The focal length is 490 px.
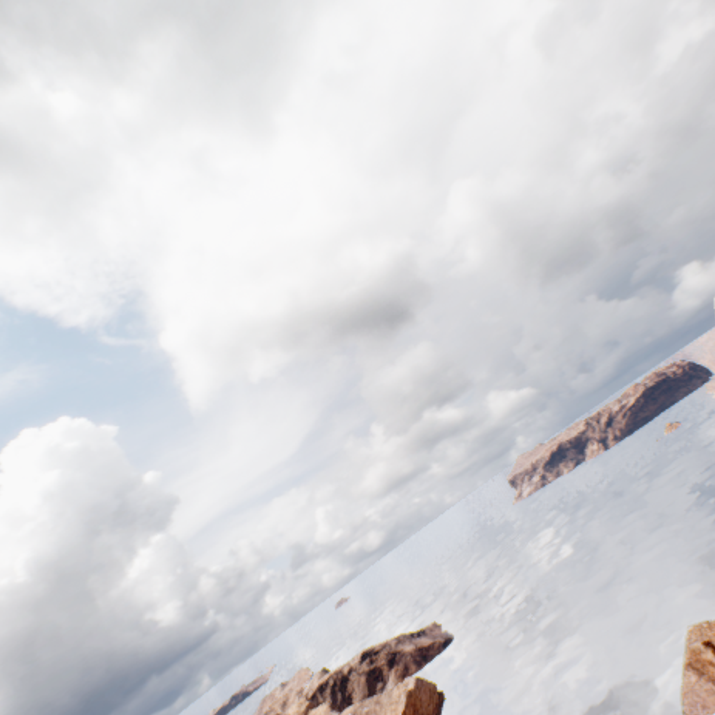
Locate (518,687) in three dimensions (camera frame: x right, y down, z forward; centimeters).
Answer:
(2428, 5073, 7248)

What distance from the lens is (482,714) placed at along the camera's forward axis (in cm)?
7184

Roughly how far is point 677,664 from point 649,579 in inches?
1006

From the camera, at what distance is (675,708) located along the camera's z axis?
1921 inches

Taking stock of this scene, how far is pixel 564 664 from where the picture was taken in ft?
230

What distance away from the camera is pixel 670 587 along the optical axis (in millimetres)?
71539

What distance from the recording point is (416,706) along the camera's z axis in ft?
248

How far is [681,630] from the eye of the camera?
6019cm

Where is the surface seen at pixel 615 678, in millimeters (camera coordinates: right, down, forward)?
(31817, 40191, 59503)

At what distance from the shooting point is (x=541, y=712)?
206ft

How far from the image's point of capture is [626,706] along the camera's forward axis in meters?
53.6

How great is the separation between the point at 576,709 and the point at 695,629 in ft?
56.2

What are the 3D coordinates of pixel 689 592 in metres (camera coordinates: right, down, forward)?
(45.54, 32.81, 67.31)

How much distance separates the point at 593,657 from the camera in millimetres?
67221
